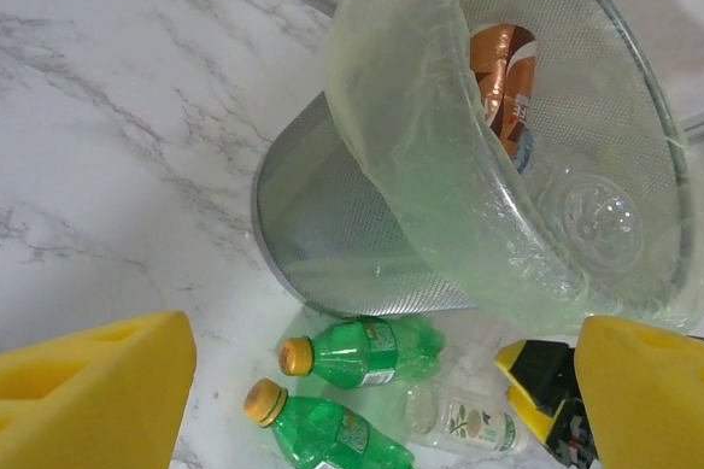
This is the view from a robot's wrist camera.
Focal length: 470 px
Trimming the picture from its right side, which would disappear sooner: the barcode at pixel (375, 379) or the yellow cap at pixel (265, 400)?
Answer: the barcode
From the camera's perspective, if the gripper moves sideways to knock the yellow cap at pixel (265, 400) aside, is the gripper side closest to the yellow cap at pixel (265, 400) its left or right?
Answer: left
